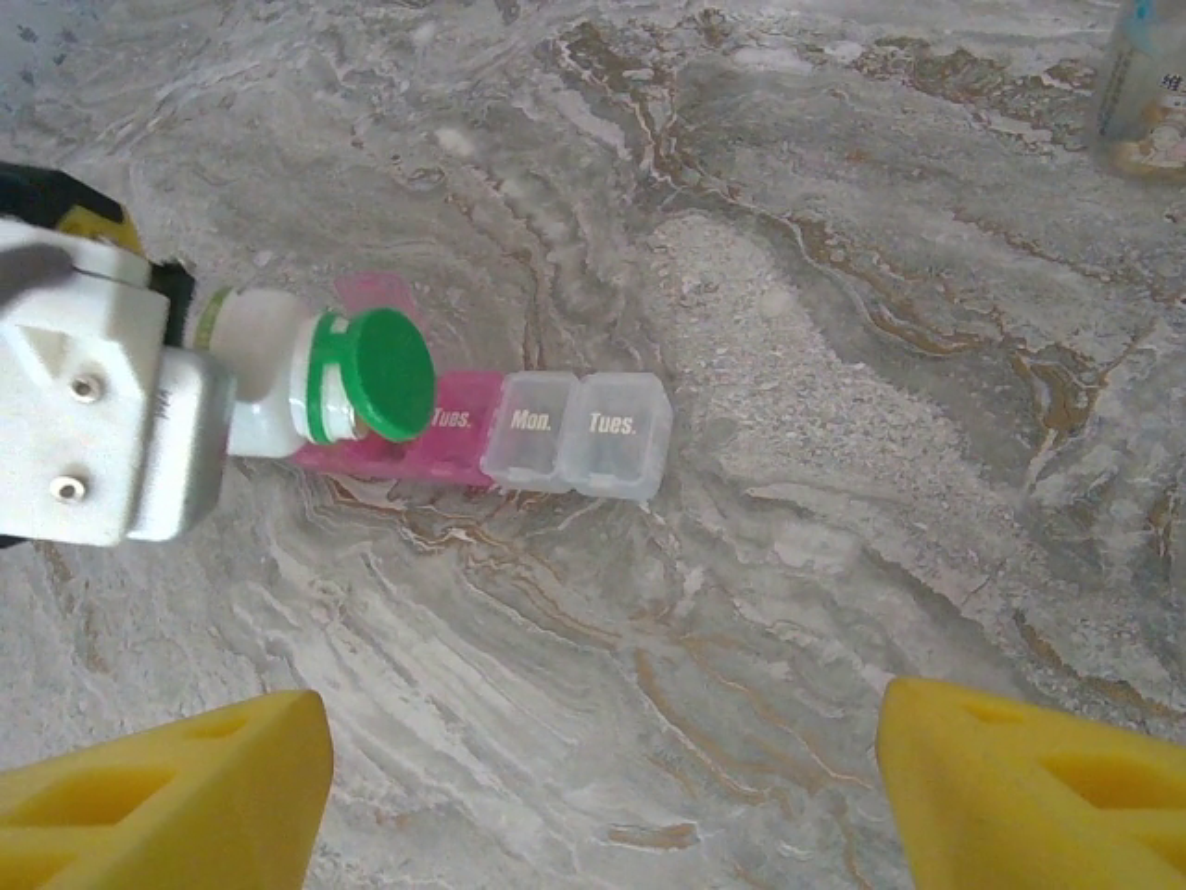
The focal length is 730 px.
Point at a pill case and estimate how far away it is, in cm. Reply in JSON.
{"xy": [556, 436], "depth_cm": 23.5}
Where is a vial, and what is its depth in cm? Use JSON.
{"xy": [1140, 93], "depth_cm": 21.6}
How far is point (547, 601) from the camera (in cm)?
23.4
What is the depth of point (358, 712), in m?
0.236
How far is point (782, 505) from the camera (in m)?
0.225
